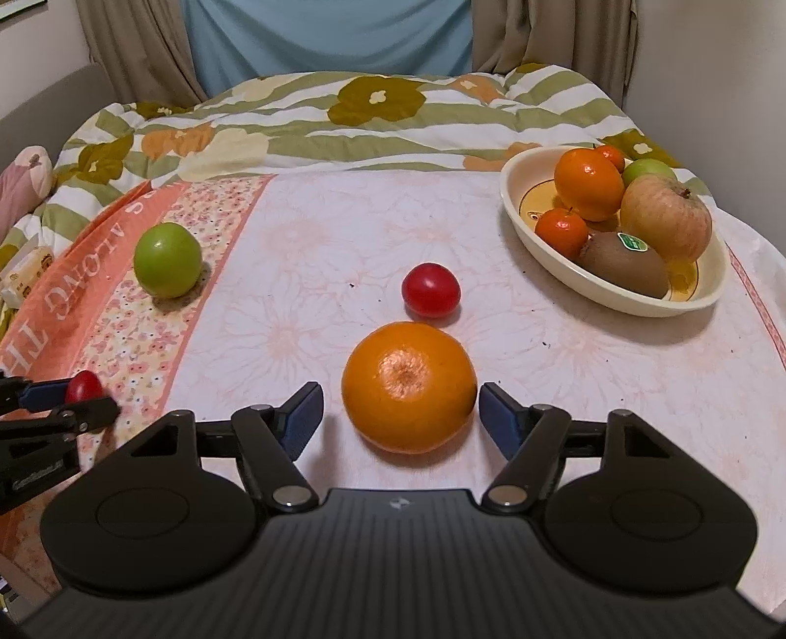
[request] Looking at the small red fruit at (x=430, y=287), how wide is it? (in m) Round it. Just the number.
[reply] 0.03
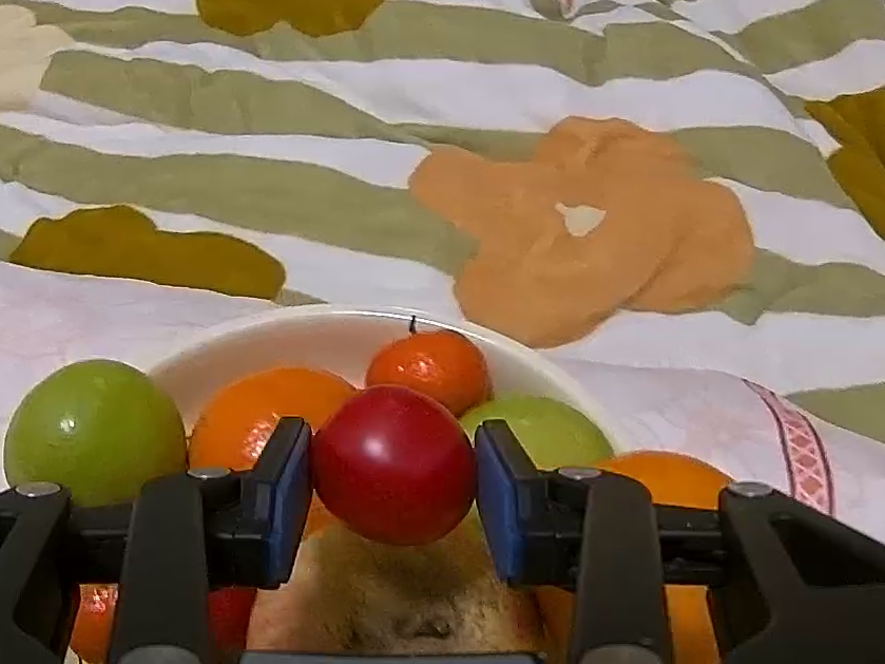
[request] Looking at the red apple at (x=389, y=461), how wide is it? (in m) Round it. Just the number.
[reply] 0.03
